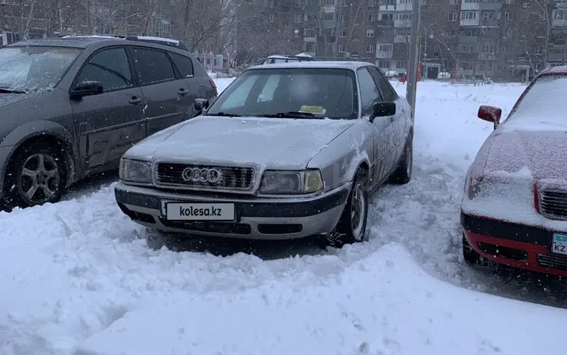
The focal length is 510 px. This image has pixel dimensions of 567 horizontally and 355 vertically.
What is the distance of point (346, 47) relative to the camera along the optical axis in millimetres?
61156

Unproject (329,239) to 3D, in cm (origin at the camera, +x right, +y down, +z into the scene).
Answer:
(34, 46, 385)

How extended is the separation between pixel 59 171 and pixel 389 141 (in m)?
3.23

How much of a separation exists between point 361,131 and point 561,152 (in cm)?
150

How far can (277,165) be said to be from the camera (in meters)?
3.44

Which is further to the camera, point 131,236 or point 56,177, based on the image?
point 56,177

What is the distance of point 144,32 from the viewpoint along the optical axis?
1239 inches

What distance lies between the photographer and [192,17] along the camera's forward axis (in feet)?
109

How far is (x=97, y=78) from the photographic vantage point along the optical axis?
217 inches

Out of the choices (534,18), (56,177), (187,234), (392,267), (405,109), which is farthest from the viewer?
(534,18)

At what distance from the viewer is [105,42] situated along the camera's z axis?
5.75 metres

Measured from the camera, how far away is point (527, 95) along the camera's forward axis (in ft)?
15.8

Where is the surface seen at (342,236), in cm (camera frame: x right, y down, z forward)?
(44, 45, 389)

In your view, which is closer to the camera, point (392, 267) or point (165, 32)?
point (392, 267)

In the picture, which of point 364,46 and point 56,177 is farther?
point 364,46

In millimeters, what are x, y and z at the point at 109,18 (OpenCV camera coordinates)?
(-10740, -9850, 31828)

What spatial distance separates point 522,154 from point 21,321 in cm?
312

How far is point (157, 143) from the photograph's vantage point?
3939 millimetres

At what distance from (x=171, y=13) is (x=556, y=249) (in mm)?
45032

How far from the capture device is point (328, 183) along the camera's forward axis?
3.57 m

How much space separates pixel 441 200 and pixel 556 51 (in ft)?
208

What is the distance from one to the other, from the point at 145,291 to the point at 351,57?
67.2 m

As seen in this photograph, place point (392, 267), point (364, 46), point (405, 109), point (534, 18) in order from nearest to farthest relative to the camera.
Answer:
point (392, 267) → point (405, 109) → point (534, 18) → point (364, 46)
